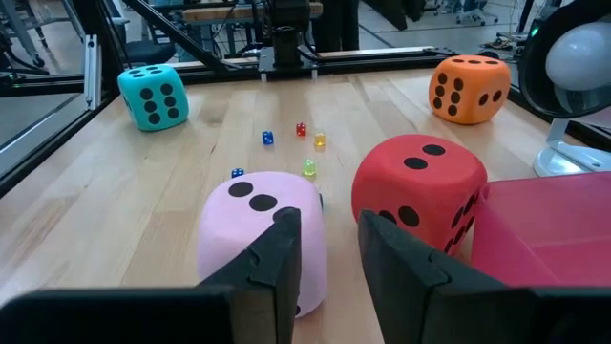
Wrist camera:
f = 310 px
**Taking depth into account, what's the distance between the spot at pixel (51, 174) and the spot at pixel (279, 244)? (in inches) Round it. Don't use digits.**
seventeen inches

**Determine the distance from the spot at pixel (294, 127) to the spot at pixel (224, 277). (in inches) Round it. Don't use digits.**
sixteen inches

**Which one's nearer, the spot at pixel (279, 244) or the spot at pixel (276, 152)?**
the spot at pixel (279, 244)

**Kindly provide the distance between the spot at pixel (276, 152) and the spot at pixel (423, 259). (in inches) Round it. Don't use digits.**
fourteen inches

